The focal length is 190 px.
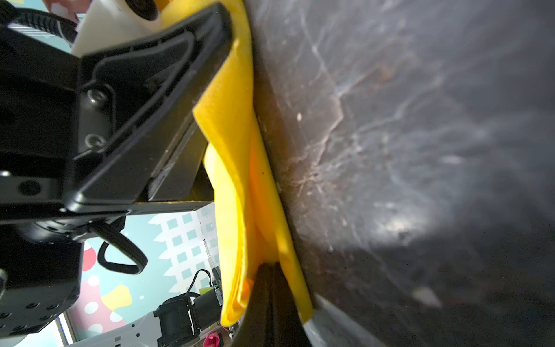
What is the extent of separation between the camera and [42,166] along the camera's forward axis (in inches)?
3.08

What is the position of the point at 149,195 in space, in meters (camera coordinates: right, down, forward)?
(-0.058, 0.013, 0.091)

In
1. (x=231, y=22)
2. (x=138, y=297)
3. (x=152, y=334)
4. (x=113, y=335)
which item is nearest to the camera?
(x=231, y=22)

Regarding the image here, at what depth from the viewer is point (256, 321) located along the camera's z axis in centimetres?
6.3

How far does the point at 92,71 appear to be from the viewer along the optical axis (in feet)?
0.28

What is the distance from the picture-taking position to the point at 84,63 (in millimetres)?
85

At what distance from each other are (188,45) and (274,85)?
3.2 centimetres

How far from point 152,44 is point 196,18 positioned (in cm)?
2.4

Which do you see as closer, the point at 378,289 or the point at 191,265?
the point at 378,289

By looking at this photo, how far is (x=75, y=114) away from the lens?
82 mm

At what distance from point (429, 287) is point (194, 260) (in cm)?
81.4

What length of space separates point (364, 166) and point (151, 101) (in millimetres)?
71

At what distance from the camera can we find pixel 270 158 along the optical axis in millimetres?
80

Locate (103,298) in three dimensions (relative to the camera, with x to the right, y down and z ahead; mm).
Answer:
(-523, 384, 600)

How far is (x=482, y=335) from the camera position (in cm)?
3.1

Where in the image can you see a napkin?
[234, 195]

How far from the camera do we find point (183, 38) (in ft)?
0.22

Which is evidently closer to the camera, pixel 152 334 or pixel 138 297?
pixel 152 334
